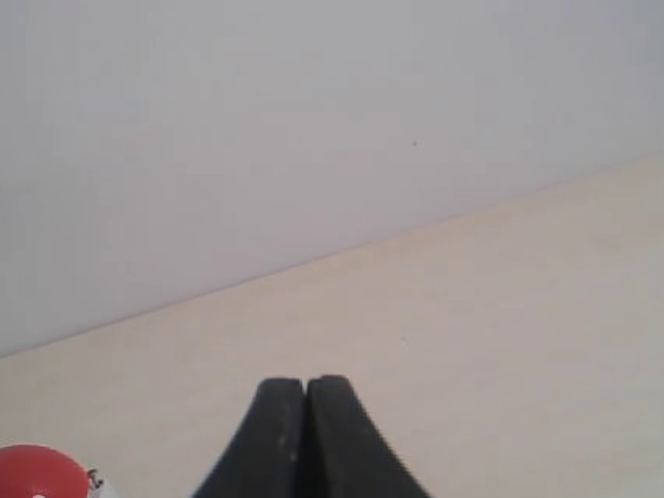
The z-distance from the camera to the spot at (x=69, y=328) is 700 mm.
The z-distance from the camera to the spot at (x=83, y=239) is 662 mm.
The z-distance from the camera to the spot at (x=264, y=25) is 598 mm.
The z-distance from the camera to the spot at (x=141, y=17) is 585 mm.
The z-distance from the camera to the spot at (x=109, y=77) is 603 mm.
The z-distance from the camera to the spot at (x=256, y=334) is 608 mm.
